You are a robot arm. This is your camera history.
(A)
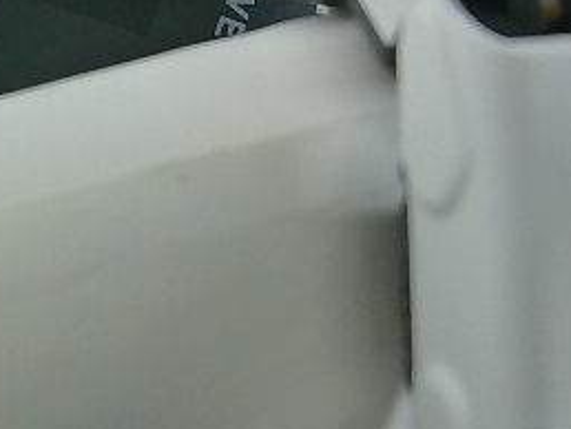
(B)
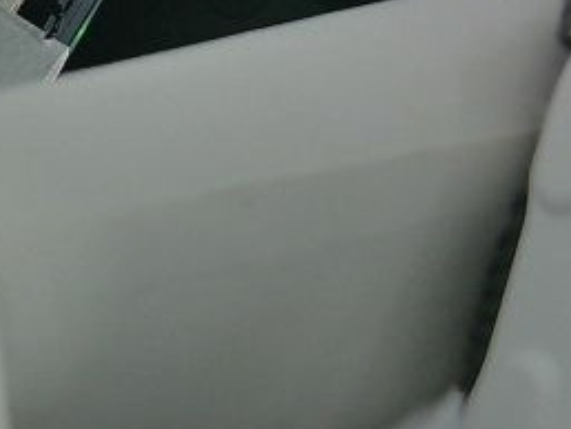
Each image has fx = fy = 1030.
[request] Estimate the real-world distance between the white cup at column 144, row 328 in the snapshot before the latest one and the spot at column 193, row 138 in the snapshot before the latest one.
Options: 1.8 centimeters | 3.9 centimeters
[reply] 1.8 centimeters
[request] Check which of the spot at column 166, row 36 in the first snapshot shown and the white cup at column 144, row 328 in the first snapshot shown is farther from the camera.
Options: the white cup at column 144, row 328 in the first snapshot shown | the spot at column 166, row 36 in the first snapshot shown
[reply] the spot at column 166, row 36 in the first snapshot shown
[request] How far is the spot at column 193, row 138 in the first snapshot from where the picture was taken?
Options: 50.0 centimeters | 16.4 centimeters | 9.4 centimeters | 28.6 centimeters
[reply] 9.4 centimeters
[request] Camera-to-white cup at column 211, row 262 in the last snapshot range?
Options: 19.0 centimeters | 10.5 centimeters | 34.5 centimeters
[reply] 10.5 centimeters
